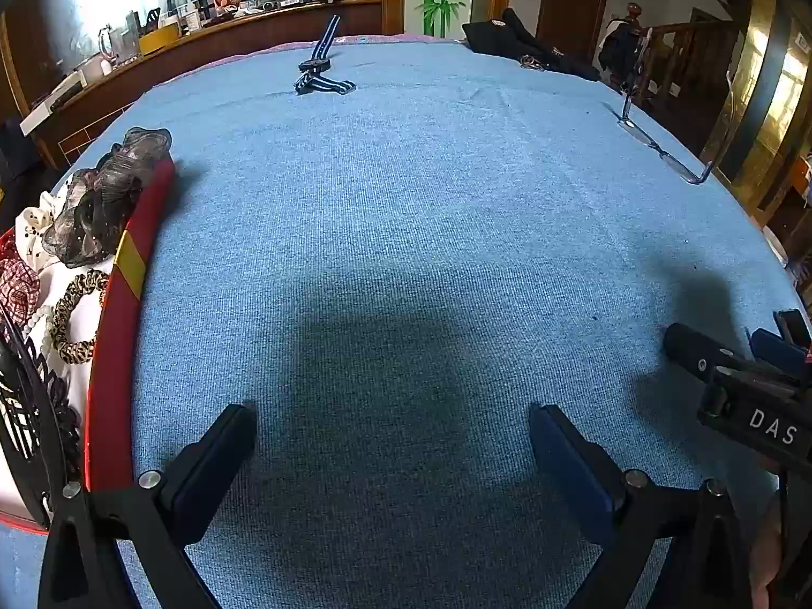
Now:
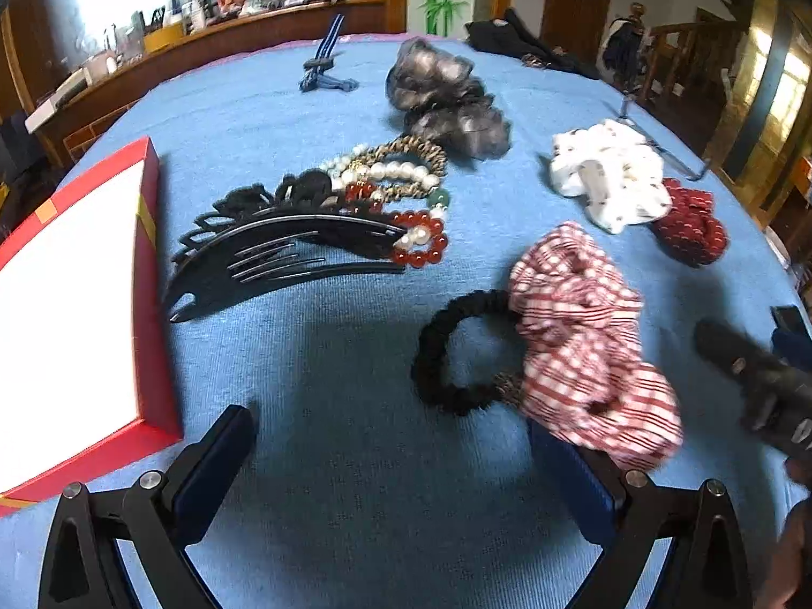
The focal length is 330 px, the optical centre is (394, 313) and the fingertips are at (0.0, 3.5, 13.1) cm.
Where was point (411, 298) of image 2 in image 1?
[413, 310]
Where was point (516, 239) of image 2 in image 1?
[521, 247]
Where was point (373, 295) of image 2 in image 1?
[371, 304]
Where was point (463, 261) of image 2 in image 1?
[468, 271]
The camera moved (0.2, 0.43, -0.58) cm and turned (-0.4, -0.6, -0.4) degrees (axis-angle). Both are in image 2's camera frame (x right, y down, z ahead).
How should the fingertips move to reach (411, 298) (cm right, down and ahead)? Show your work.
In image 1: (413, 310)
Lens distortion: small
Corrected for the turn = (413, 310) rotated by (0.4, 0.6, 0.4) degrees = (416, 308)
Shift in y = 308 − 298 = 10 px
Pixels from centre = 308 − 313 = -5 px
Depth = (focal length × move down − pixels from centre × move ahead) ÷ shift = (330 × 0.43 − (-5) × (-0.58)) ÷ 10 = (141.9 − 2.9) ÷ 10 = 139 ÷ 10 = 13.9 cm
Right of the camera = (x − centre x) × depth ÷ focal length = (411 − 394) × 13.9 ÷ 330 = 0.7 cm
Down from the camera = (y − centre y) × depth ÷ focal length = (298 − 313) × 13.9 ÷ 330 = -0.6 cm
Offset = (right, down, depth) − fingertips = (0.7, -0.6, 13.9) − (0.0, 3.5, 13.1) = (0.7, -4.1, 0.8) cm
Between the fingers? no
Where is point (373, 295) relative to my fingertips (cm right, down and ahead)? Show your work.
In image 1: (371, 304)
Lens distortion: small
Corrected for the turn = (371, 304) rotated by (0.4, 0.6, 0.4) degrees = (375, 302)
Shift in y = 302 − 295 = 7 px, too small to triangulate
Estimated depth ≈ 14.4 cm
Right of the camera = (x − centre x) × depth ÷ focal length = (373 − 394) × 14.4 ÷ 330 = -0.9 cm
Down from the camera = (y − centre y) × depth ÷ focal length = (295 − 313) × 14.4 ÷ 330 = -0.8 cm
Offset = (right, down, depth) − fingertips = (-0.9, -0.8, 14.4) − (0.0, 3.5, 13.1) = (-0.9, -4.3, 1.3) cm
Between the fingers? no
